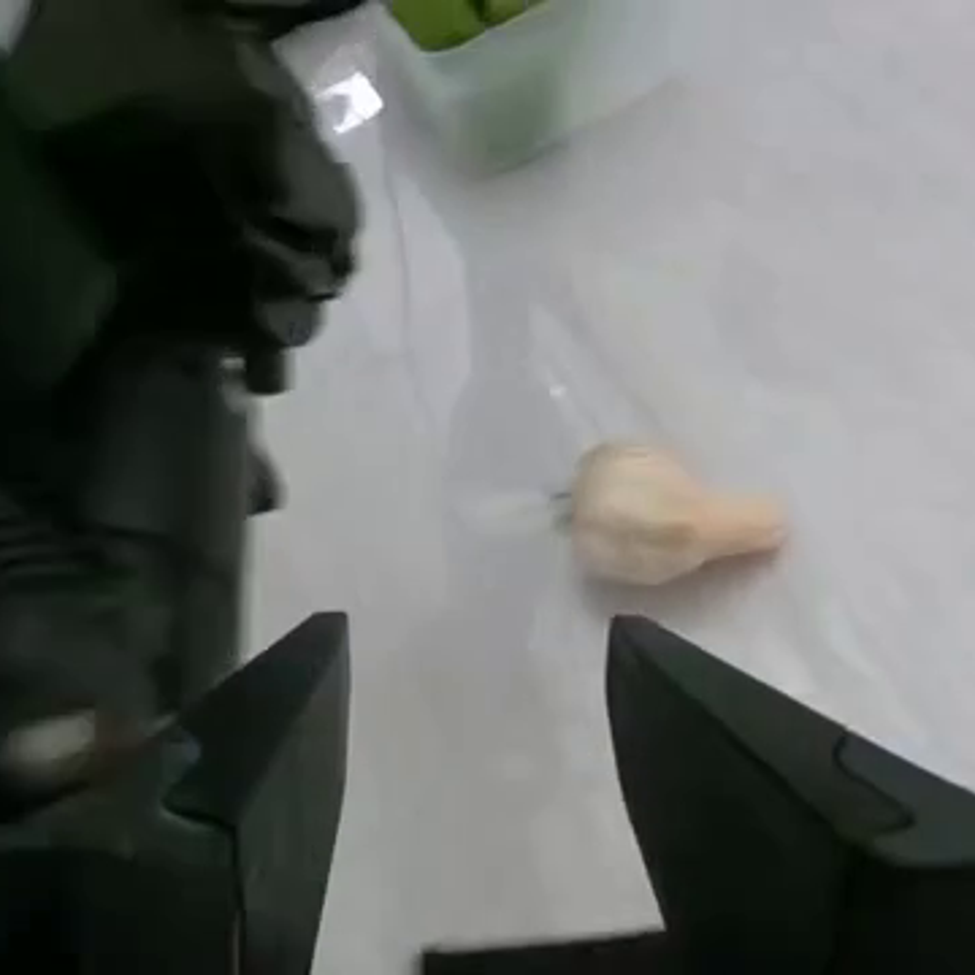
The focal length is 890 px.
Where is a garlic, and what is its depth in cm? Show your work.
Position in the image: (654, 526)
Edges: (678, 464), (678, 575)
Size in pixels = 575 − 464 = 111 px
True size ≈ 3.2 cm
Distance from the camera = focal length × true size ÷ size in pixels = 890 × 3.2 ÷ 111 = 25.7 cm
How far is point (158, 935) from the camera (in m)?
0.04
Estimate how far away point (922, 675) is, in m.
0.23
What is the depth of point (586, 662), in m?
0.26
